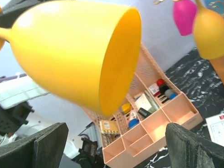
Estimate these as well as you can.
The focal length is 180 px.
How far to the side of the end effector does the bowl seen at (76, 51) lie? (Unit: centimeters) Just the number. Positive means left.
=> +2.1
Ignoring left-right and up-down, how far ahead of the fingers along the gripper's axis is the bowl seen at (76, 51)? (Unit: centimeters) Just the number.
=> 1.4
